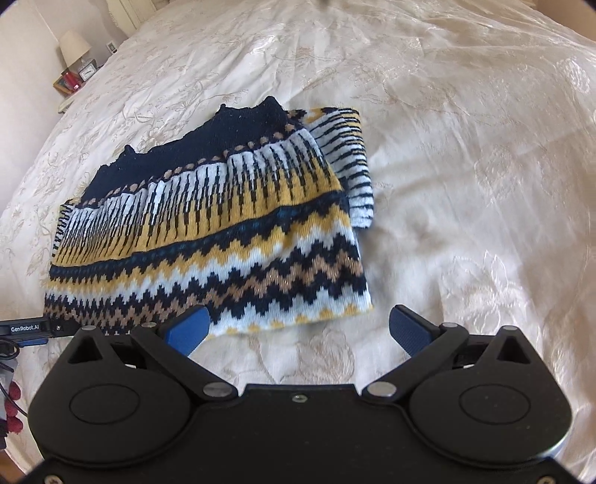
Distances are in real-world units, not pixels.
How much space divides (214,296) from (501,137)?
28.8 cm

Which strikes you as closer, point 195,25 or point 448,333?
point 448,333

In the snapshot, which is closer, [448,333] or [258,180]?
[448,333]

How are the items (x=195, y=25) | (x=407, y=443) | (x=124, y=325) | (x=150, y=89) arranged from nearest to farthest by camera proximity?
(x=407, y=443), (x=124, y=325), (x=150, y=89), (x=195, y=25)

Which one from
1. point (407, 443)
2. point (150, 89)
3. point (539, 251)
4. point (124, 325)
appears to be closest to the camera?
point (407, 443)

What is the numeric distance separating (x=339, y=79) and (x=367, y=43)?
130 millimetres

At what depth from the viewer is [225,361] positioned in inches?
7.14

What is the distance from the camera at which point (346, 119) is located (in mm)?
245

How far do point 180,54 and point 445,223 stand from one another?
0.67 meters

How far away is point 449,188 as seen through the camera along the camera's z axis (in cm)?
19.0

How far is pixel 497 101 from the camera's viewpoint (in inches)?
8.42

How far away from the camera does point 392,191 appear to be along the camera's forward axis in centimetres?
20.3

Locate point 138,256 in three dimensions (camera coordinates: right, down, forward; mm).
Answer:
(-158, 8, 233)

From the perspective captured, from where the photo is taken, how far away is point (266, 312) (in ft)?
0.61

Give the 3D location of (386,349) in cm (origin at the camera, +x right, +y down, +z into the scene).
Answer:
(5.3, 6.4, 16.2)

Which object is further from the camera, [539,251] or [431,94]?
[431,94]

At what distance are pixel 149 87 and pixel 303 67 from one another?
339 millimetres

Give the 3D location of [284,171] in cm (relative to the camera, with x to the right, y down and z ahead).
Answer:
(-1.6, -6.8, 23.6)

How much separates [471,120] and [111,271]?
38.8 cm

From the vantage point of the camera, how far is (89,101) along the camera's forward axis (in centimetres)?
52.9

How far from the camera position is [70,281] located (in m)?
0.24

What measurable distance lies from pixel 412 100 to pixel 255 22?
50.1cm

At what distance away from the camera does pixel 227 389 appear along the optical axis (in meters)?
0.06
